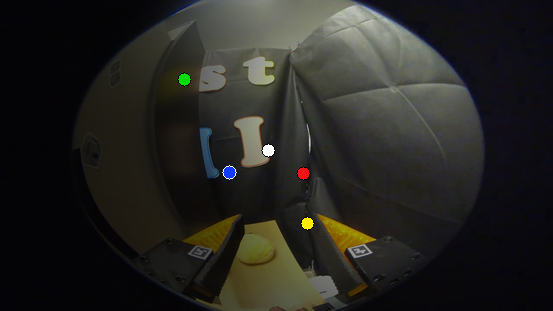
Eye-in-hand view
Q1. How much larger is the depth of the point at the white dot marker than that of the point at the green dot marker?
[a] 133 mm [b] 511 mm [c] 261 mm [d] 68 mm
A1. b

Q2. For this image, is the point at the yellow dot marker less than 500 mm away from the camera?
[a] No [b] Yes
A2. a

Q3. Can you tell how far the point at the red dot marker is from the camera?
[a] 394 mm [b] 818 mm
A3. b

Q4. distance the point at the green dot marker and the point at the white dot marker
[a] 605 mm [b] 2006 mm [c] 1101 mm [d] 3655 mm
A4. a

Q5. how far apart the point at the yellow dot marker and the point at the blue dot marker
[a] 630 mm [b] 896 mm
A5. a

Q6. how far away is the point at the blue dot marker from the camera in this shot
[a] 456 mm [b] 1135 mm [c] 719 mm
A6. c

